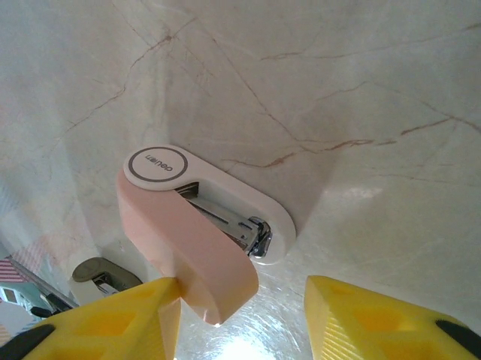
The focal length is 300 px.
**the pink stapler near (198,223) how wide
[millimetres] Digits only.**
41

